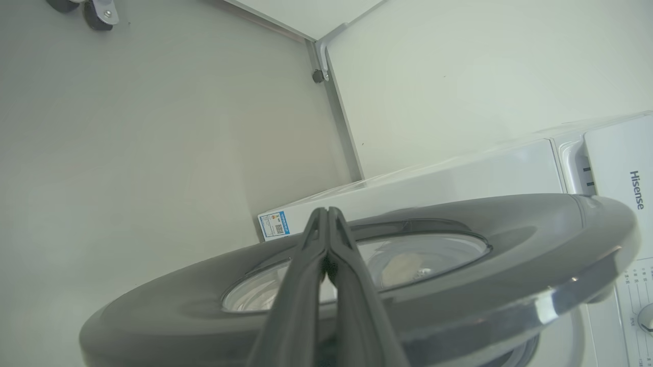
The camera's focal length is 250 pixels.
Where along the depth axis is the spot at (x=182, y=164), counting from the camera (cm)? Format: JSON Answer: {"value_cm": 64.1}
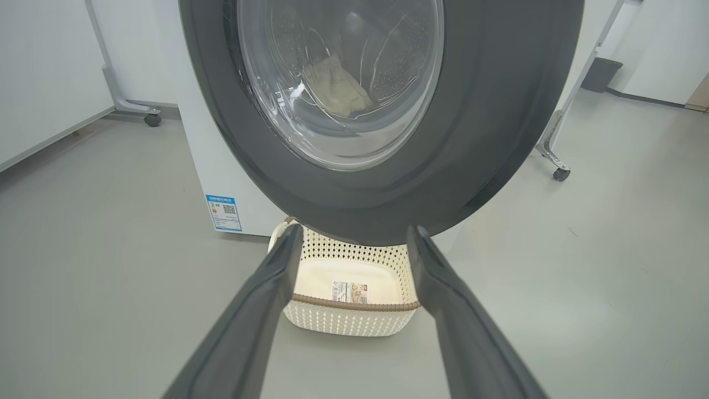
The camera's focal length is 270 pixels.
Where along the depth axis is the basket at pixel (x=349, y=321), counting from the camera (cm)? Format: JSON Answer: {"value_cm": 44.0}
